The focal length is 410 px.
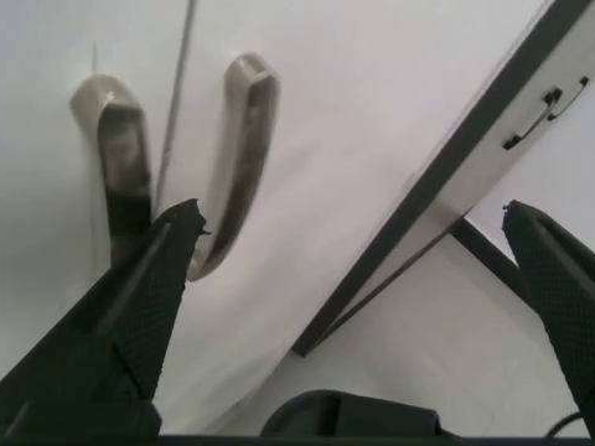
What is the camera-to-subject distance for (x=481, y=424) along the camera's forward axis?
88.2 centimetres

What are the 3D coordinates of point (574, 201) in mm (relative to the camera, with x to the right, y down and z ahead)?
(636, -50, 898)

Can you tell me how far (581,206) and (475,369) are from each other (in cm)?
46.0

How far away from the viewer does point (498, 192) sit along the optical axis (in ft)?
3.28

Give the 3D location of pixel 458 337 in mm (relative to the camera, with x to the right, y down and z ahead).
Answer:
(410, 294, 1015)

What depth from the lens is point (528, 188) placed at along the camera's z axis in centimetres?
94.9

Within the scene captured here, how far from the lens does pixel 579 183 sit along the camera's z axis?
0.88 meters

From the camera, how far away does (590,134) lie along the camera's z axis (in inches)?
32.49

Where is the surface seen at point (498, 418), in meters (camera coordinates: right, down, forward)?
(0.466, 0.454, 0.909)

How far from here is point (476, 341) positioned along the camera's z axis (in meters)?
1.03

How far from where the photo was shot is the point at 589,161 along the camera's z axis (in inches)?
33.35

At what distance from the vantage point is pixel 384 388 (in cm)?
85.8

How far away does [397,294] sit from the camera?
1062mm
